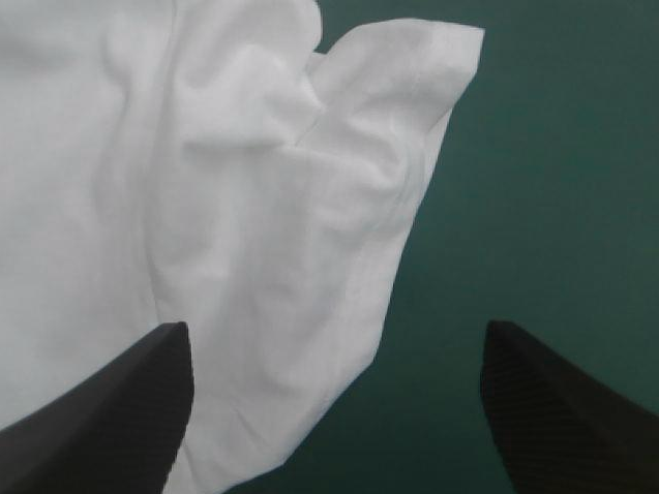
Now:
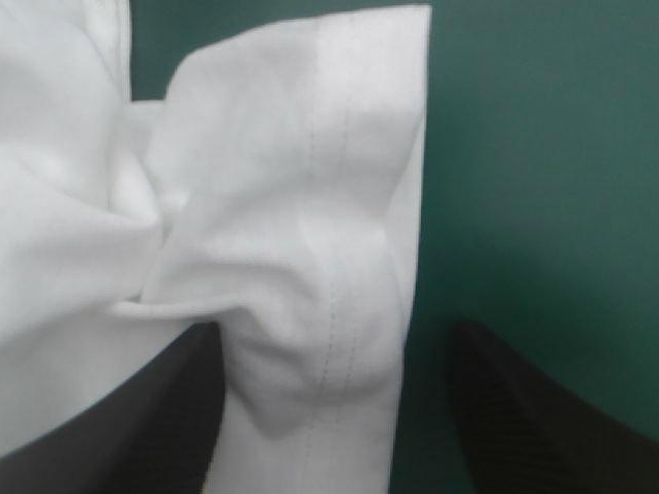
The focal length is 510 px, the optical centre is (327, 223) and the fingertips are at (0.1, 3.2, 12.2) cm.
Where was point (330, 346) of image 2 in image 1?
[398, 192]
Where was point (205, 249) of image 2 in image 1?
[346, 121]
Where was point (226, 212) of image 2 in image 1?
[362, 104]
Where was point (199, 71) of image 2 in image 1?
[361, 35]
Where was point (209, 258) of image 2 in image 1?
[347, 127]
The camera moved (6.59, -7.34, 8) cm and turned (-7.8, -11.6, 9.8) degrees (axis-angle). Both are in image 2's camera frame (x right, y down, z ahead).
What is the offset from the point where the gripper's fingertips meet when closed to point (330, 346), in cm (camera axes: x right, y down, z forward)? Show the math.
Same point in image 1: (398, 192)
Lens distortion: small
Without the rotation = (398, 192) rotated by (7.8, 11.6, -9.8) degrees = (497, 96)
Parallax in y = 96 - 346 = -250 px
Pixels from centre = 96 - 223 = -127 px
Depth = (focal length * move down - pixels from centre * move ahead) / parallax = (510 * (-7.34) - (-127) * 8) / (-250) = (-3743.4 - (-1016)) / (-250) = -2727.4 / (-250) = 10.9 cm
Right of the camera = (x - centre x) * depth / focal length = (330 - 327) * 10.9 / 510 = 0.1 cm
Down from the camera = (y - centre y) * depth / focal length = (346 - 223) * 10.9 / 510 = 2.6 cm
Offset = (right, down, depth) - fingertips = (0.1, 2.6, 10.9) - (0.1, 3.2, 12.2) = (0.0, -0.6, -1.3) cm
Would the fingertips close on that exact spot? maybe
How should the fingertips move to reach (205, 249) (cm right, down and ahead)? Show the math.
Same point in image 1: (346, 121)
Lens distortion: small
Without the rotation = (346, 121) rotated by (7.8, 11.6, -9.8) degrees = (429, 32)
Parallax in x = 429 - 205 = 224 px
Pixels from centre = 429 - 327 = 102 px
Depth = (focal length * move right - pixels from centre * move ahead) / parallax = (510 * 6.59 - 102 * 8) / 224 = (3360.9 - 816) / 224 = 2544.9 / 224 = 11.4 cm
Right of the camera = (x - centre x) * depth / focal length = (205 - 327) * 11.4 / 510 = -2.7 cm
Down from the camera = (y - centre y) * depth / focal length = (249 - 223) * 11.4 / 510 = 0.6 cm
Offset = (right, down, depth) - fingertips = (-2.7, 0.6, 11.4) - (0.1, 3.2, 12.2) = (-2.8, -2.6, -0.8) cm
Would the fingertips close on that exact spot? no
